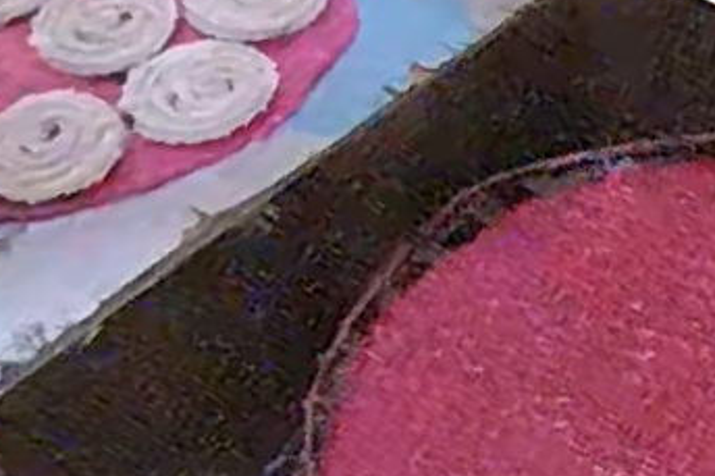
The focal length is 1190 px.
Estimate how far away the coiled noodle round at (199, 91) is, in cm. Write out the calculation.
Edge pixels: (121, 90), (277, 90)
Physical span ≈ 8.4 cm
Span in pixels = 277 - 121 = 156 px
Distance = focal length * physical span / span in pixels = 1190 * 8.4 / 156 = 64.1 cm
